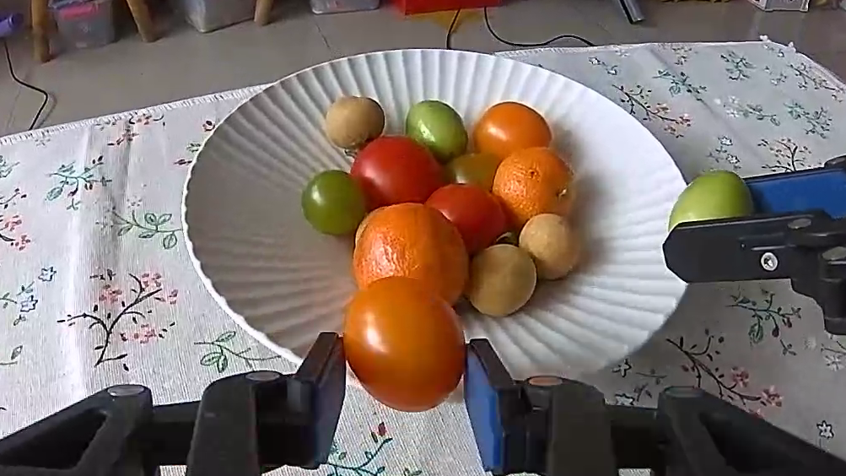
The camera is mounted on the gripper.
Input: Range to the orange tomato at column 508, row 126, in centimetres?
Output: 27.5 centimetres or so.
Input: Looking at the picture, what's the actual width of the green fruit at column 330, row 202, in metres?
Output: Approximately 0.026 metres.
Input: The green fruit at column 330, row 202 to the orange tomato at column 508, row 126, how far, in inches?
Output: I'd say 3.4 inches.
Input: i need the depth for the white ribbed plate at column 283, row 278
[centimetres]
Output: 22.5 centimetres or so.
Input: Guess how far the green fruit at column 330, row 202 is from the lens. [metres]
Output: About 0.247 metres from the camera.
